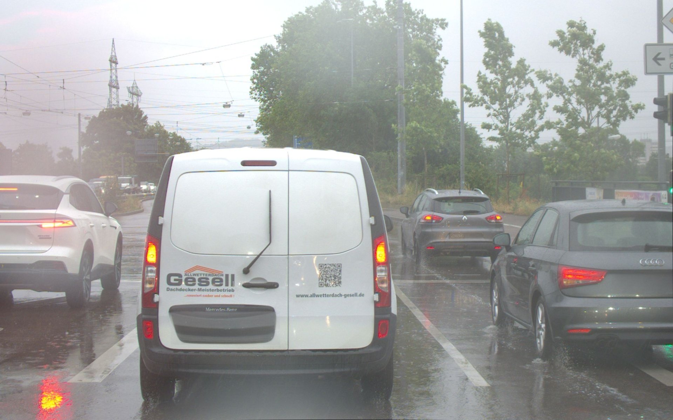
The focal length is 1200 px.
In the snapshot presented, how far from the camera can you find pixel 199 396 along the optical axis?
24.8 feet

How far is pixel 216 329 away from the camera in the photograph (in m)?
7.62

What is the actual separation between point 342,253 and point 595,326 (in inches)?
117

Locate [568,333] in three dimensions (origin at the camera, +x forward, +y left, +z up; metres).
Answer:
(9.73, -1.90, -1.03)

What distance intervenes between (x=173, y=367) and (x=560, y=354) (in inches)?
141

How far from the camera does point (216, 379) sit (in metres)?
7.57

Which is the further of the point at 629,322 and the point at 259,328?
the point at 629,322

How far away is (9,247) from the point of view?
14206 mm

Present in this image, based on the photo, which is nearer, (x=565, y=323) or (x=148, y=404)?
(x=148, y=404)

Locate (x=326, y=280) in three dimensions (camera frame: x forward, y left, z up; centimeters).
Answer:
(762, 5, -47)

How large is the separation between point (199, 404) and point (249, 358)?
44cm

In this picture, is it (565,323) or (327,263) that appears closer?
(327,263)

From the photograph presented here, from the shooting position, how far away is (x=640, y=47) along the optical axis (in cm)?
2312

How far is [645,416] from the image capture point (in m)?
9.63

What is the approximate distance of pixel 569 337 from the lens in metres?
9.72

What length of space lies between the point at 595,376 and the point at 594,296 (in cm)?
64

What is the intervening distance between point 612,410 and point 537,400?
50.8 inches

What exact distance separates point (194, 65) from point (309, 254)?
139cm

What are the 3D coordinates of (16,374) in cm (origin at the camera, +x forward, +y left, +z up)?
(1411, 374, -197)

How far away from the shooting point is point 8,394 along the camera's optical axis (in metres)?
14.2

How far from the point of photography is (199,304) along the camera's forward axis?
7.63m
